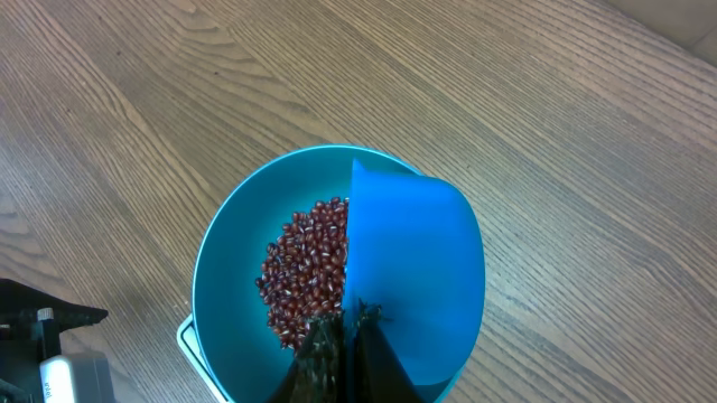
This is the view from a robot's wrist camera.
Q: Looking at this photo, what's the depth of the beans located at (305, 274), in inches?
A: around 10.2 inches
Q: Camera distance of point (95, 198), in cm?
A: around 36.0 centimeters
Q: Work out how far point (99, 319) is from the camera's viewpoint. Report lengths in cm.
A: around 24.9 centimeters
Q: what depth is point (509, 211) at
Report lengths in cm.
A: around 29.8 centimeters
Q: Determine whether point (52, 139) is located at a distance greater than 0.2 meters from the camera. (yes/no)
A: yes
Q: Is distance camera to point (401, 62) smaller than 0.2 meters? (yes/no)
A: no
